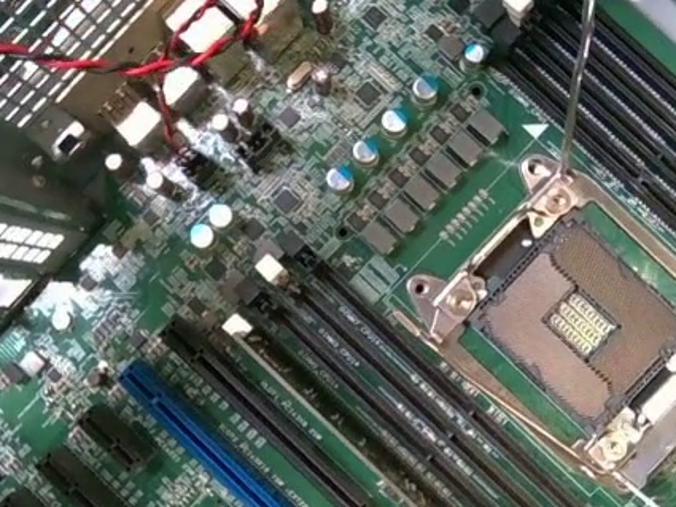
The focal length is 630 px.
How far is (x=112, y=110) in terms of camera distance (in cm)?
20.8

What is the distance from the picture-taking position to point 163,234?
221 mm

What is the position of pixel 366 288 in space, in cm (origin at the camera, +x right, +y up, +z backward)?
(1.0, -1.2, -21.4)

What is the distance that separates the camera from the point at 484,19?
0.21 m

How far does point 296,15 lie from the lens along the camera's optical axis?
0.21 meters

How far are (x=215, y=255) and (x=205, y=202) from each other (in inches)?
0.73

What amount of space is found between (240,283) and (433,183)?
7.3 cm

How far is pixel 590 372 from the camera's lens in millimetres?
205

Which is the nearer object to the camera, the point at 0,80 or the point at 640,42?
the point at 0,80

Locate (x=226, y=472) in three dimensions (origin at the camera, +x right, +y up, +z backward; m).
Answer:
(-0.036, -0.072, -0.201)

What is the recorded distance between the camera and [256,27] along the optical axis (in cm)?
19.8

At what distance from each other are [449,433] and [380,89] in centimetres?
11.9

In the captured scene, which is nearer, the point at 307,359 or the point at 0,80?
the point at 0,80

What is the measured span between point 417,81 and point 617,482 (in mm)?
150

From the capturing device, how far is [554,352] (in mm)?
207

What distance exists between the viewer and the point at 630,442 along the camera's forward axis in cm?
19.9

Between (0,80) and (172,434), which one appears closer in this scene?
(0,80)

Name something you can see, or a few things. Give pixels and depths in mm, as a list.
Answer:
- open processor socket (586, 318): 209 mm
